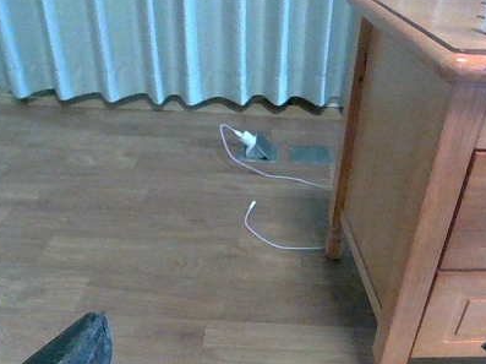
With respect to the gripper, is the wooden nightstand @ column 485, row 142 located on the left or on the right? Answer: Right
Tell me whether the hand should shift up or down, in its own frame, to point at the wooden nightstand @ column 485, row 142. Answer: Down
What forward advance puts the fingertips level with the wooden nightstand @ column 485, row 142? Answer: 37.5 cm
